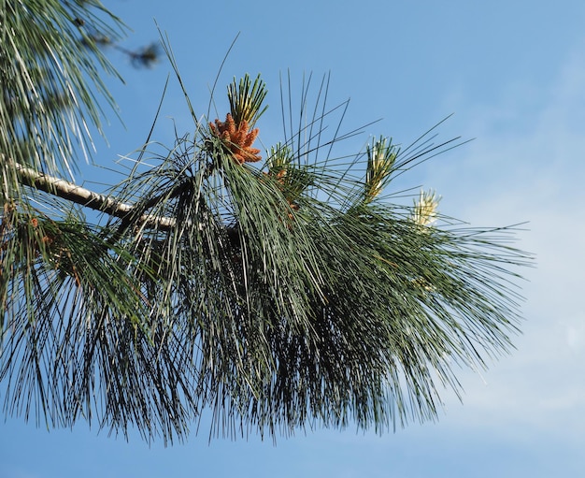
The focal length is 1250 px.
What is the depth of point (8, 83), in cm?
114.5
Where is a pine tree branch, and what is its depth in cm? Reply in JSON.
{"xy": [86, 196], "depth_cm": 136.5}
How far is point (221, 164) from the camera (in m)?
1.422
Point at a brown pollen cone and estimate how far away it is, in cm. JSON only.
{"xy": [236, 138], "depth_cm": 144.8}
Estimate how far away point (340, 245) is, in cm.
148.0
